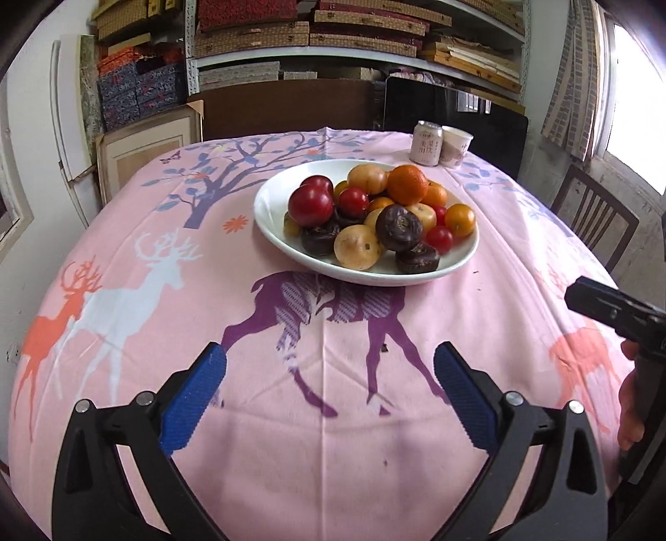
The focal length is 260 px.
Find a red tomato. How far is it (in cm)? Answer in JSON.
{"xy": [311, 203], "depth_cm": 21.9}
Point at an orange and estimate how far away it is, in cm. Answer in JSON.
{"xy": [408, 184], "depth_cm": 24.9}
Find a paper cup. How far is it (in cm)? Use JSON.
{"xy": [456, 140], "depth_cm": 43.7}
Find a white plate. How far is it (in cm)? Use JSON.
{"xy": [271, 199], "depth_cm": 29.0}
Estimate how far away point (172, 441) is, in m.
0.056
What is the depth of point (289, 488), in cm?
11.0
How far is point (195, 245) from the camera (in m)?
0.263
